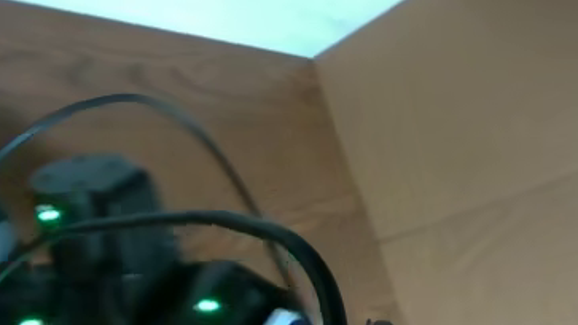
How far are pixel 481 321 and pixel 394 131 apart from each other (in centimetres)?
38.8

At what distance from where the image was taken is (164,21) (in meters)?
0.781

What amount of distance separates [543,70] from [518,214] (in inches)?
9.64

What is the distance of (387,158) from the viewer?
100.7cm

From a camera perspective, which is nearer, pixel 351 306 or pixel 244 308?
pixel 244 308

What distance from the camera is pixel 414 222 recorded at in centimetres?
98.3

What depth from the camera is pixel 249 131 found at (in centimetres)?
86.5

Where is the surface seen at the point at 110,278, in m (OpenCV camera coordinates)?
(-0.101, 0.066, 0.306)

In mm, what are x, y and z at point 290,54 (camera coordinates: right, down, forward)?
(6, -216, 1048)

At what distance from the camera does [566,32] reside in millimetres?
781

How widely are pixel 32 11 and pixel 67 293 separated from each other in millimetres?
445

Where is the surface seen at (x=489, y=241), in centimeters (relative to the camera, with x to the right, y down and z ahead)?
(35.9, 14.1, 89.1)

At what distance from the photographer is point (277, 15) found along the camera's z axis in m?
0.870

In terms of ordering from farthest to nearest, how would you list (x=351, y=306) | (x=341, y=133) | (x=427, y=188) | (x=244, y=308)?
(x=341, y=133) > (x=427, y=188) > (x=351, y=306) > (x=244, y=308)

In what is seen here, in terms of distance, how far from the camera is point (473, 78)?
0.882 metres

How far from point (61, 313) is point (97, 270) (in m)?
0.051

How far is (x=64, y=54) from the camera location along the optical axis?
0.656 m

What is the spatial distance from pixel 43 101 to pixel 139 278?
383 millimetres

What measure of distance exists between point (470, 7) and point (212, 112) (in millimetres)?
476

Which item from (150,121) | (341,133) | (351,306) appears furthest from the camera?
(341,133)

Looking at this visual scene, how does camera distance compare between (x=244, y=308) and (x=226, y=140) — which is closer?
(x=244, y=308)

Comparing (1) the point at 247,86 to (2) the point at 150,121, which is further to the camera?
(1) the point at 247,86

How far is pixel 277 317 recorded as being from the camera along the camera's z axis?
1.061 ft
